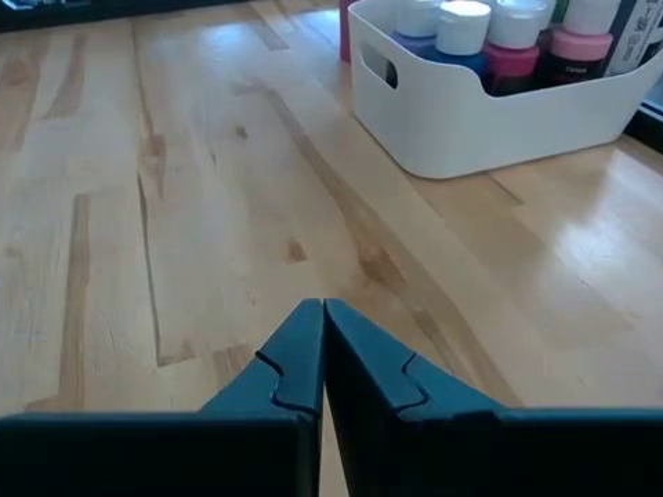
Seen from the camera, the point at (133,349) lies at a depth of 0.205 metres.
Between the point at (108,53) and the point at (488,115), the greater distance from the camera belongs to the point at (108,53).
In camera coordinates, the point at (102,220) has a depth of 0.273 metres.
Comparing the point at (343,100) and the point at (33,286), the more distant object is the point at (343,100).
